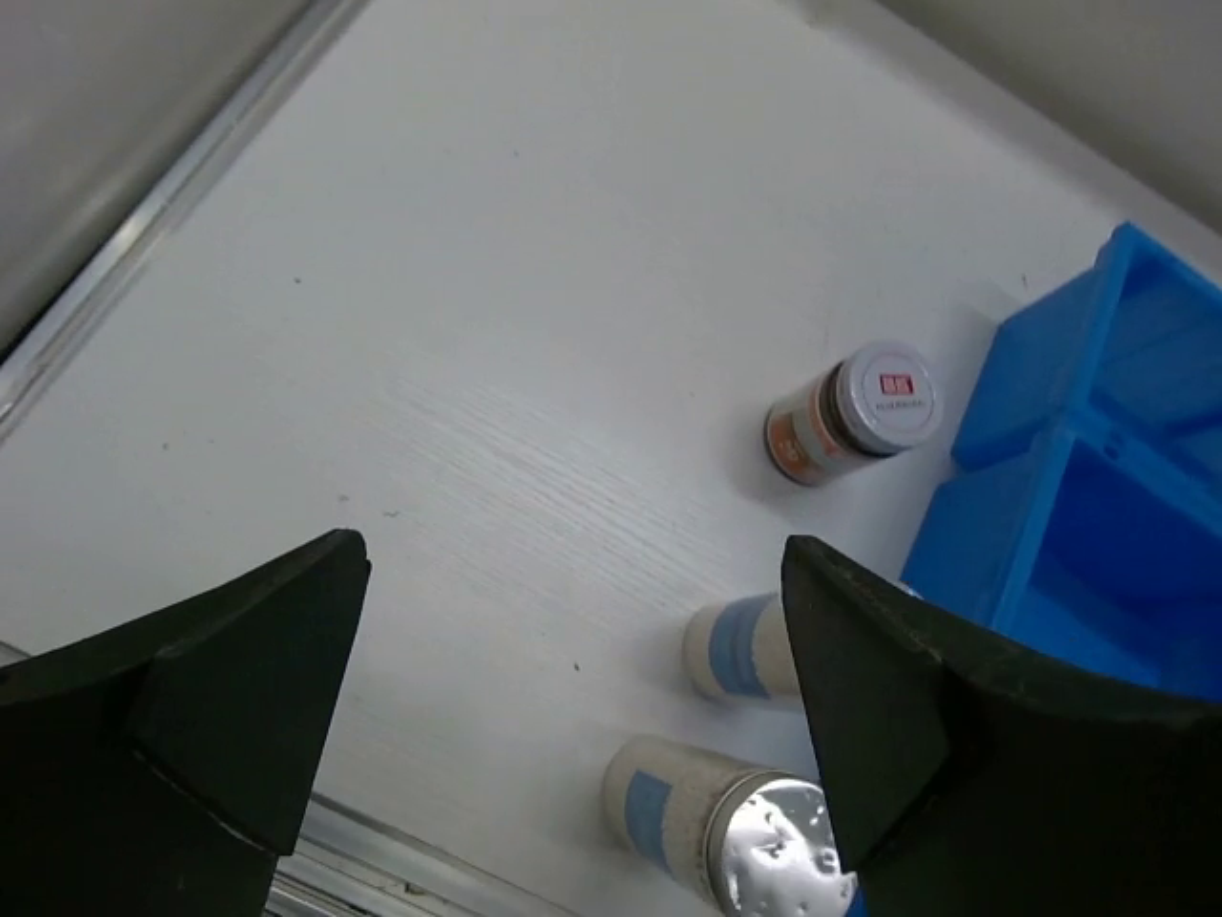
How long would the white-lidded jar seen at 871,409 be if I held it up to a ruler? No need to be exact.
11 centimeters
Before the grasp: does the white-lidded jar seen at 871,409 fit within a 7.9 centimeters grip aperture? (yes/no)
Yes
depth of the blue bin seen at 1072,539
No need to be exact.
48 centimeters
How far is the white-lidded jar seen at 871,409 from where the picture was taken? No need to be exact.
39 centimeters
